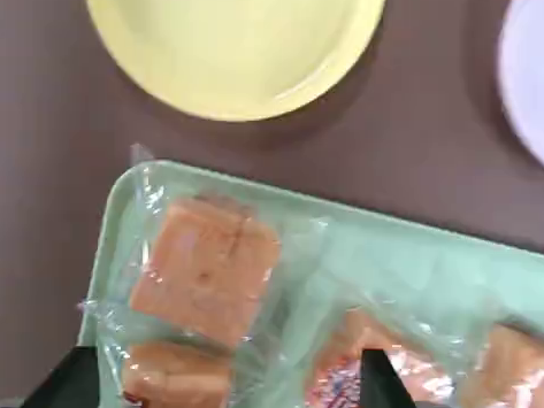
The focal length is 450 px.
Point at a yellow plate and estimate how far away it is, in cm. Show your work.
Pixel: (235, 24)
Edge pixels: (96, 24), (376, 24)
Size in pixels = 376 − 96 = 280 px
Physical size ≈ 17.3 cm
Depth = focal length × physical size / size in pixels = 450 × 17.3 / 280 = 27.8 cm
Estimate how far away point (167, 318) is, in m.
0.285
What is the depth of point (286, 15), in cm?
28.7
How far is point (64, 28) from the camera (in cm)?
28.4
